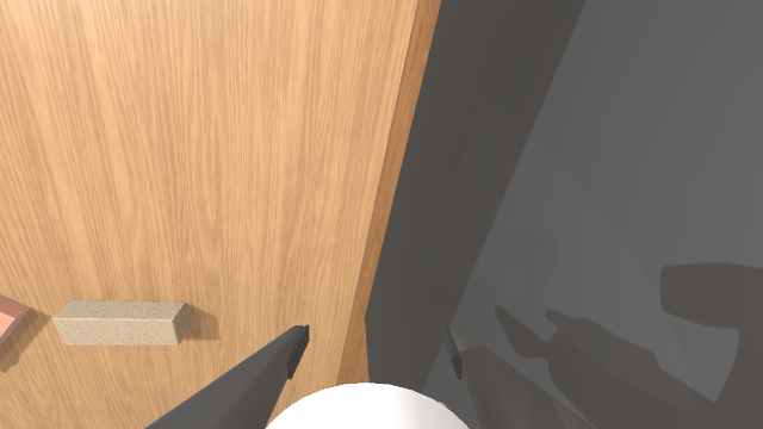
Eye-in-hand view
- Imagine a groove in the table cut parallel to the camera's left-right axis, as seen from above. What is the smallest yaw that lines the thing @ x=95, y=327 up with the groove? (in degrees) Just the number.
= 7
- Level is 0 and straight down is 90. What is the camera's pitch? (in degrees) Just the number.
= 63
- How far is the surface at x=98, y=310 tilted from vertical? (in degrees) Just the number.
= 0
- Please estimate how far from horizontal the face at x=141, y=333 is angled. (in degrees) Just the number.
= 0
